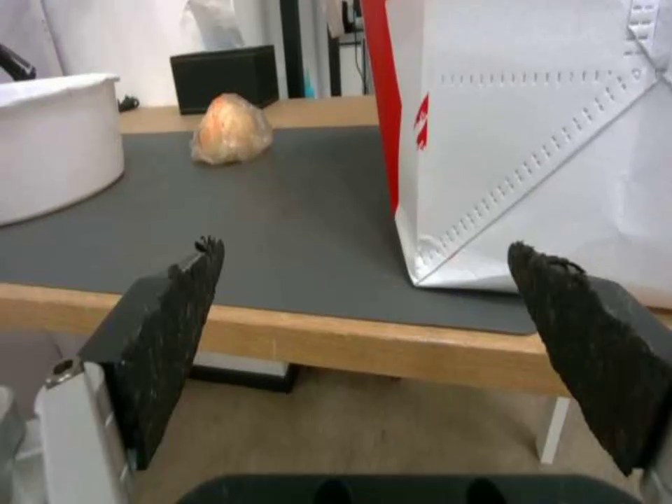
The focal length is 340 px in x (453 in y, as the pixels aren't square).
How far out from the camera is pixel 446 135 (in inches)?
8.08

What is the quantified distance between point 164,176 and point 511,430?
1.058 meters

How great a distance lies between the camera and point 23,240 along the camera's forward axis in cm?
34.1

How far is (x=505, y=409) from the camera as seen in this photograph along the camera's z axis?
1075 millimetres

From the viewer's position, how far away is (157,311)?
0.082 meters

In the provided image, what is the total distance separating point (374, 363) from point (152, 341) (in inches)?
6.52

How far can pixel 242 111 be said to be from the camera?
0.445m

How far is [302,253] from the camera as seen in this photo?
280mm

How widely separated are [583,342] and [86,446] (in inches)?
4.41

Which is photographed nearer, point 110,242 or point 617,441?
point 617,441

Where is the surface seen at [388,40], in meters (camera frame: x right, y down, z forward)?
(0.033, -0.103, 0.221)

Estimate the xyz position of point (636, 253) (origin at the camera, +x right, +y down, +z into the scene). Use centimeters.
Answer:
(17.0, 0.0, 19.2)

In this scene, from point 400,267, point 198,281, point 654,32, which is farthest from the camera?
point 400,267

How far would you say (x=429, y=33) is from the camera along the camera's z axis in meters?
0.193

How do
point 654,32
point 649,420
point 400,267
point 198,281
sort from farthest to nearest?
point 400,267 → point 654,32 → point 198,281 → point 649,420

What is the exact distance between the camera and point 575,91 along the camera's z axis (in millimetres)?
177

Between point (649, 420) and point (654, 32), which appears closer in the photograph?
point (649, 420)

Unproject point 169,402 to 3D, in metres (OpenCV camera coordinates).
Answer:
(-0.042, 0.028, 0.085)

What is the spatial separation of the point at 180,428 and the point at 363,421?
0.622m

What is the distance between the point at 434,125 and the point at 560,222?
0.085 meters

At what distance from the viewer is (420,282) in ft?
0.776

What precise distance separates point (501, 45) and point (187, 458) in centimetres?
119.6

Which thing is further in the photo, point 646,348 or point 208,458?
point 208,458
